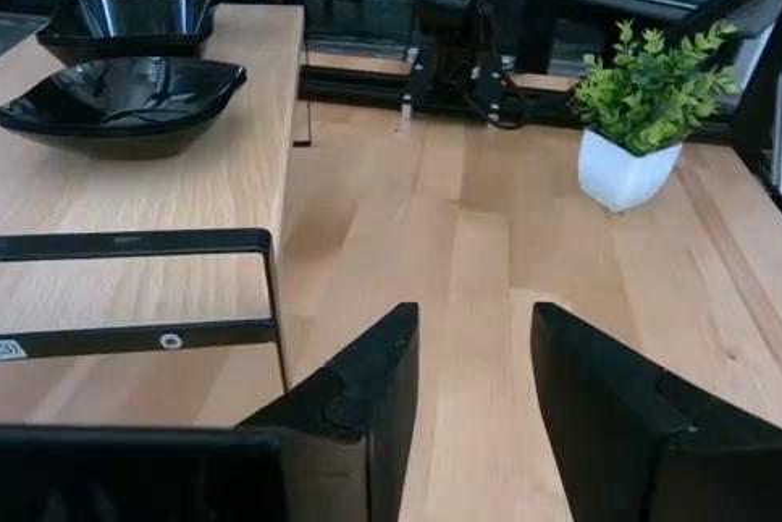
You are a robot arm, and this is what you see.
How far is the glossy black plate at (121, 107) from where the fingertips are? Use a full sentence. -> The separation between the fingertips and the glossy black plate at (121, 107) measures 0.225m.
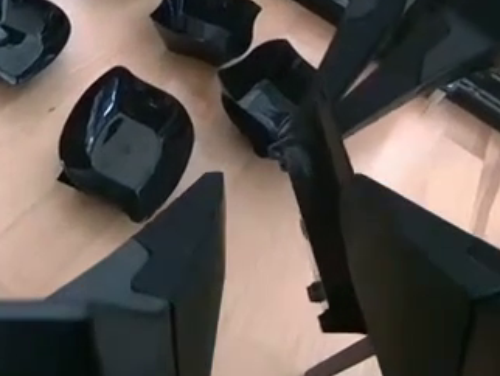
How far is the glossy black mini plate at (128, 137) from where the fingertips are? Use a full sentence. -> The separation between the fingertips and the glossy black mini plate at (128, 137) measures 0.304m.
